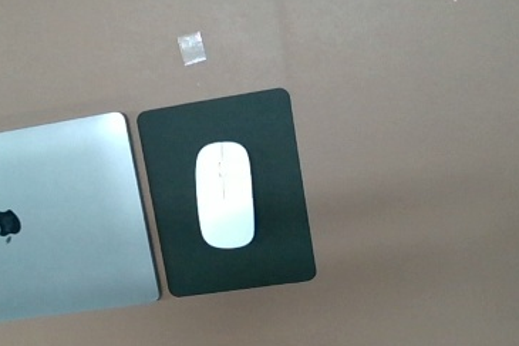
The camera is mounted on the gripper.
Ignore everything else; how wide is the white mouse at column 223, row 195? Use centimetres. I'd estimate 5.8 centimetres.
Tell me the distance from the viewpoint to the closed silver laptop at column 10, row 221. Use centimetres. It's 61.1 centimetres away.
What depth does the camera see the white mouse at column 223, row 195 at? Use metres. Somewhere near 0.574 metres.
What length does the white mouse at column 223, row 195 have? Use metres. I make the white mouse at column 223, row 195 about 0.111 metres.
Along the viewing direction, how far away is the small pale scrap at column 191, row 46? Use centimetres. Maybe 56.9 centimetres.
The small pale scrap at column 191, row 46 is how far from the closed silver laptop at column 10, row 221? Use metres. Around 0.277 metres, point to point.
